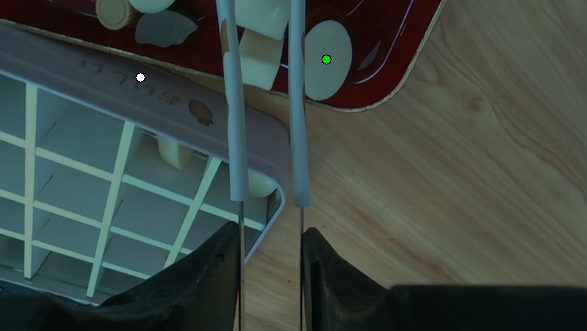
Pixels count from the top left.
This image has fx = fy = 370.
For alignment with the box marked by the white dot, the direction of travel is left.
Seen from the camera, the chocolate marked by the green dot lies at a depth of 18.8 cm.
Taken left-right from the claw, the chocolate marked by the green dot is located 2.7 cm to the right.
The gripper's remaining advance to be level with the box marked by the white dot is 9.2 cm.
